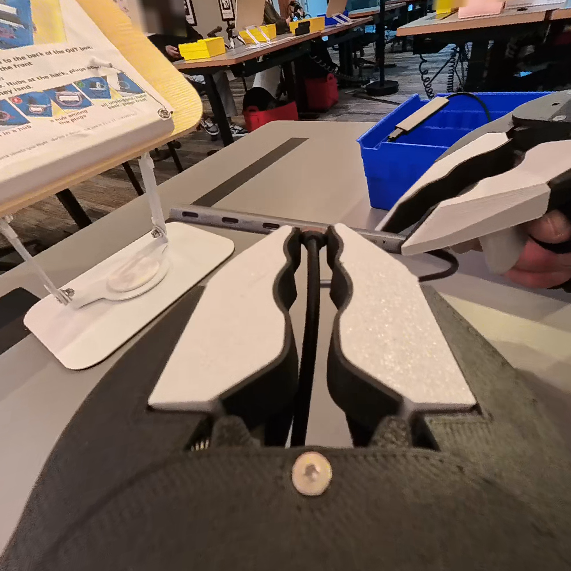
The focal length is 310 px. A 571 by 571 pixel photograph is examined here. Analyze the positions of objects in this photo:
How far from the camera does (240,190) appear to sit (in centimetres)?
56.7

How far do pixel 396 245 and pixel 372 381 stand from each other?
9.3cm

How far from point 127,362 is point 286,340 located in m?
0.036

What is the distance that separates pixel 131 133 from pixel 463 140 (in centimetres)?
29.6

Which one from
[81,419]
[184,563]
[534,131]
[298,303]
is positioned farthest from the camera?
[298,303]

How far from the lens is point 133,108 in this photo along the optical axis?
330mm

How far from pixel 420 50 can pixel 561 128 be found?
186.2 cm

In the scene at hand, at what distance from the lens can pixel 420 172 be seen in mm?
349

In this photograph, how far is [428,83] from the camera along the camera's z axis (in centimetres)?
171.7

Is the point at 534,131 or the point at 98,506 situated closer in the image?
the point at 98,506

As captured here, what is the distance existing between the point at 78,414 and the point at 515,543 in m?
0.076

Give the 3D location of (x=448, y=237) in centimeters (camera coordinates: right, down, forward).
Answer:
(7.4, -2.2, 13.3)

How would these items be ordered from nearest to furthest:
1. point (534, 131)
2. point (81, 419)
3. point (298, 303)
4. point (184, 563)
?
1. point (184, 563)
2. point (81, 419)
3. point (534, 131)
4. point (298, 303)

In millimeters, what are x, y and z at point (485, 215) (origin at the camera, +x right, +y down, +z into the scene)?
(88, -31, 126)

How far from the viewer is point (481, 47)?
1267 mm

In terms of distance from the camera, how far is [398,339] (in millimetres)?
76

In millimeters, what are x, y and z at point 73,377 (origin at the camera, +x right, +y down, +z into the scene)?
(-199, 84, 333)

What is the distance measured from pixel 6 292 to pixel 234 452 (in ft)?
1.817

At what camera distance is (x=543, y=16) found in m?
1.040

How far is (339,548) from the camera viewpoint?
4.5 centimetres

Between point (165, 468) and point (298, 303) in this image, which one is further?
point (298, 303)

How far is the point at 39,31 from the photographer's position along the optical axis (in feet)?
1.025
